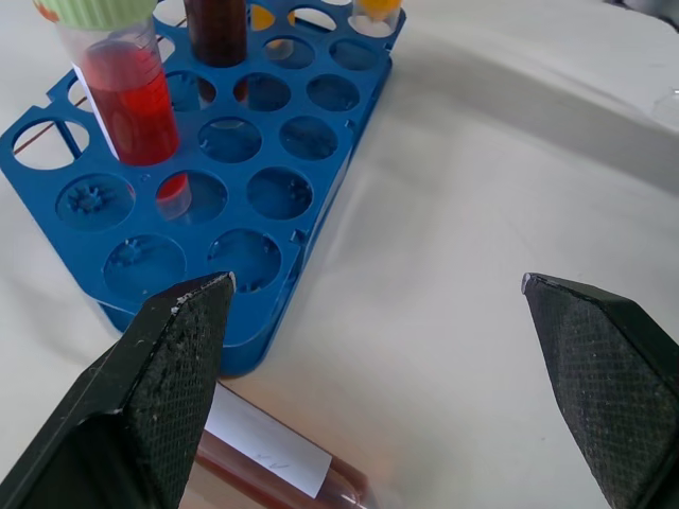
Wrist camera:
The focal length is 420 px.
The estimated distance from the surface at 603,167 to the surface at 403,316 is 195 mm.
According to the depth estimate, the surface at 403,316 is 210 mm from the camera.
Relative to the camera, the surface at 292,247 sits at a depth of 167 mm.
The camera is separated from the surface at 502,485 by 178 mm.
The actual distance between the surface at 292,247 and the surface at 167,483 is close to 110 mm.
